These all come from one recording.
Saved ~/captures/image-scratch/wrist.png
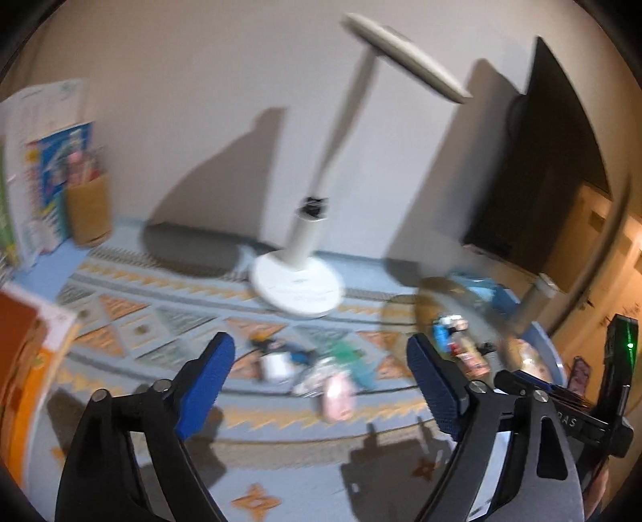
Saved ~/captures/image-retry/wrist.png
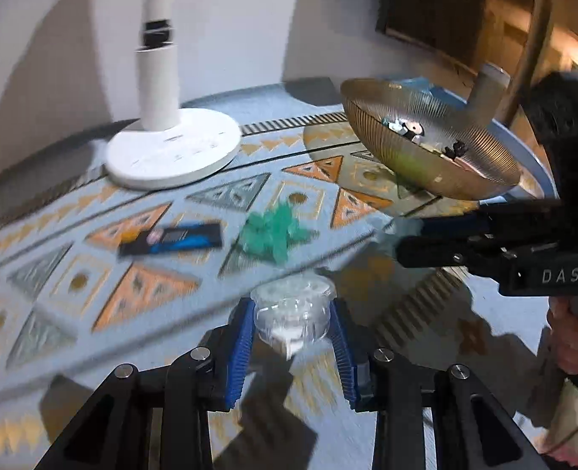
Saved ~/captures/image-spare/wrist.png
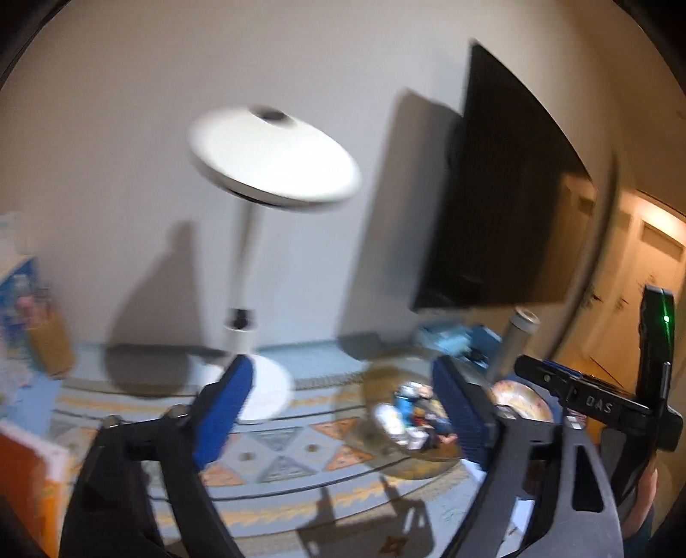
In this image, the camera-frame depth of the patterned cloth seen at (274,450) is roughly 0.325m.
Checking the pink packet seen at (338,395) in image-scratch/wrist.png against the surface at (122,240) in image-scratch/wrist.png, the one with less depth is the pink packet seen at (338,395) in image-scratch/wrist.png.
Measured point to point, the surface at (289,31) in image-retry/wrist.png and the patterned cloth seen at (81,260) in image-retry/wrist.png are 0.400m apart.
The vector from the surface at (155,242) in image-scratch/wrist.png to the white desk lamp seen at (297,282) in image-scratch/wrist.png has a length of 0.268m.
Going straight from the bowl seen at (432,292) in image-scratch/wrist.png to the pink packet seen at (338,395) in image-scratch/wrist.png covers 0.308m.
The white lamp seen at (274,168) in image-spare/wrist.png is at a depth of 0.194m.
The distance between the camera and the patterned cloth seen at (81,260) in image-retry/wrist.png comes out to 0.156m.
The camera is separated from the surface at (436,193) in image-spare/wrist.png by 0.496m.
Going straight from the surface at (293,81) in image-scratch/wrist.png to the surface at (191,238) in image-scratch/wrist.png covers 0.328m.
